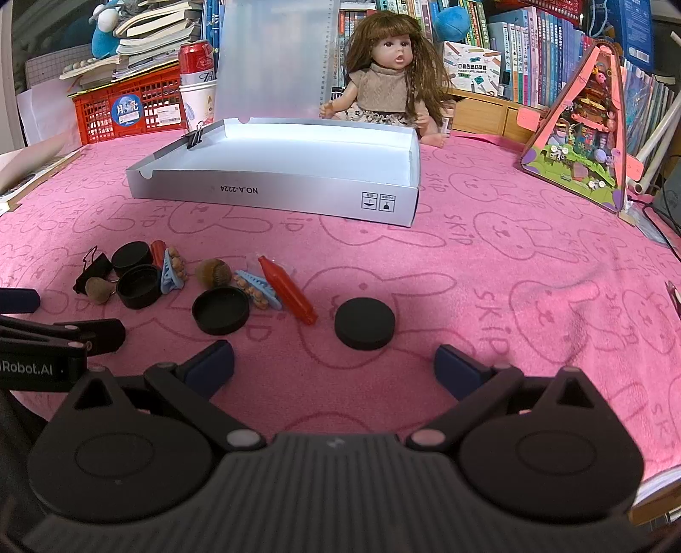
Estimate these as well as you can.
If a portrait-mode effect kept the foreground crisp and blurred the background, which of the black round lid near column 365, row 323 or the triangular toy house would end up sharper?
The black round lid
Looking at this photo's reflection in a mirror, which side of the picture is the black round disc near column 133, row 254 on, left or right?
Right
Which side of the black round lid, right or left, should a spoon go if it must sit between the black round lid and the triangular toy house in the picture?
Right
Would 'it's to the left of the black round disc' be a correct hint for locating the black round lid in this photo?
No
